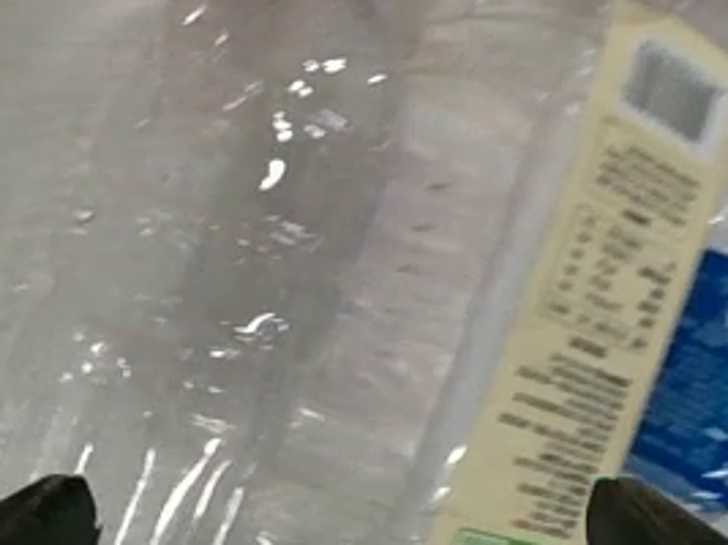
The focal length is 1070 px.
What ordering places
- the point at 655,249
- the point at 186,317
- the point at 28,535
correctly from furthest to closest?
1. the point at 186,317
2. the point at 655,249
3. the point at 28,535

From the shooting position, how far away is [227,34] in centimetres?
27.6

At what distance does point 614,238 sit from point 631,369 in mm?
33

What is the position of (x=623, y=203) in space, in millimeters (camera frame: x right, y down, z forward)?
(59, -16, 246)

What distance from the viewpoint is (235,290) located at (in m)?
0.286

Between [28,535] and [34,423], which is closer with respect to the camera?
[28,535]

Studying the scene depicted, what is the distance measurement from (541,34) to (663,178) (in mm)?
94

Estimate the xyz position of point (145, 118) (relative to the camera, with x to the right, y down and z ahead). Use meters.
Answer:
(-0.053, -0.037, 0.267)

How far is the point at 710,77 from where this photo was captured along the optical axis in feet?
0.843

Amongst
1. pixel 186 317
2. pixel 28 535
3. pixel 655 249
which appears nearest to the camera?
pixel 28 535

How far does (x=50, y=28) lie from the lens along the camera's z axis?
0.252 m

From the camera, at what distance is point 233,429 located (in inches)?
11.44

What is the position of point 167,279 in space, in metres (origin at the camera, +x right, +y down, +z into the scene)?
(-0.050, 0.002, 0.275)

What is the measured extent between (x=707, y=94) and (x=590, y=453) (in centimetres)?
9.0

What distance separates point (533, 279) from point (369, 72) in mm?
93

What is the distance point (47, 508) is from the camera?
5.22 inches

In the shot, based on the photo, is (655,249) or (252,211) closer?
(655,249)

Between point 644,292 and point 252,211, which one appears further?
point 252,211

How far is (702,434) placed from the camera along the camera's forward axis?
1.029ft

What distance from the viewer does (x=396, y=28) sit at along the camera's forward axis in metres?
0.303

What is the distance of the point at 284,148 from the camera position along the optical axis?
0.289m

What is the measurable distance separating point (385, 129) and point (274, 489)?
0.106 m

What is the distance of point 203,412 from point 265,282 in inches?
1.54
